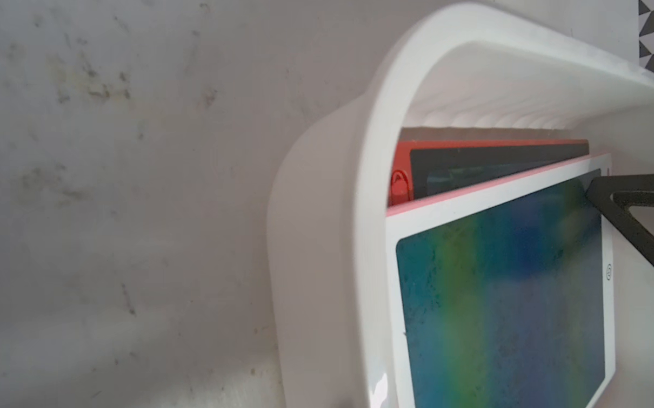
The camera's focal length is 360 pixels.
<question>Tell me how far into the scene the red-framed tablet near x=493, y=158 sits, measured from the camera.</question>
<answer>The camera is 6.7 in from the red-framed tablet near x=493, y=158.</answer>
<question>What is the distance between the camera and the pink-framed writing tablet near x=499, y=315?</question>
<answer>Depth: 6.4 in.</answer>
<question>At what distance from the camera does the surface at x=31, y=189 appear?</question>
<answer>3.7 in.</answer>
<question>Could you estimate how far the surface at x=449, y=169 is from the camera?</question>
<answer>I'd estimate 5.9 in.</answer>
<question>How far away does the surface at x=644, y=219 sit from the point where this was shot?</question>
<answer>It's 9.4 in away.</answer>
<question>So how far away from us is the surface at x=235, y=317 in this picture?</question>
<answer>Looks like 4.9 in.</answer>
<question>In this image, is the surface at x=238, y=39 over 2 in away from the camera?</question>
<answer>yep</answer>
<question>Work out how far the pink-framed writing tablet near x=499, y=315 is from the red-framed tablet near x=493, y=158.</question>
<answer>That's roughly 2.7 in.</answer>
